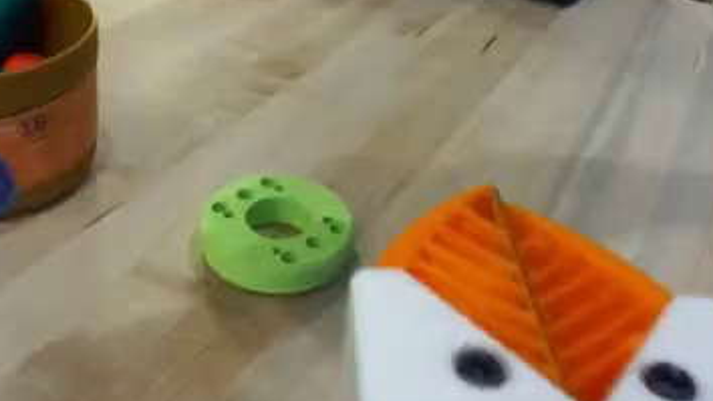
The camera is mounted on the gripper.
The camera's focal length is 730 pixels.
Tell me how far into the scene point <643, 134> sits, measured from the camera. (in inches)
22.9in
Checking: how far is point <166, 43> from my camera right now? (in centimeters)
61.9cm
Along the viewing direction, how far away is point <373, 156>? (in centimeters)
51.5cm
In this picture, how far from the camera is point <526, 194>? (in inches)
19.6in
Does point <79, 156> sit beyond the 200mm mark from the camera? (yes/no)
yes
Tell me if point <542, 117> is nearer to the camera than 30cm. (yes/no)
no
